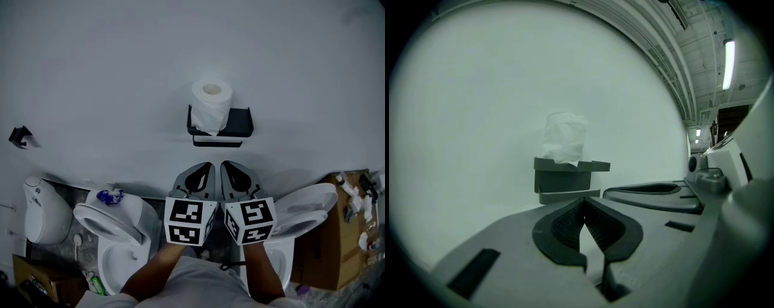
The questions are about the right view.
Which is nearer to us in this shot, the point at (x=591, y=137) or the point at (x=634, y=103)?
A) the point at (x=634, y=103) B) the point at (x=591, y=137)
B
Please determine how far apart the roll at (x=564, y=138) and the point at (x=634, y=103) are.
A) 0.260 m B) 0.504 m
B
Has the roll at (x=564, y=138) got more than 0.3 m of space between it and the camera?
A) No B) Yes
A
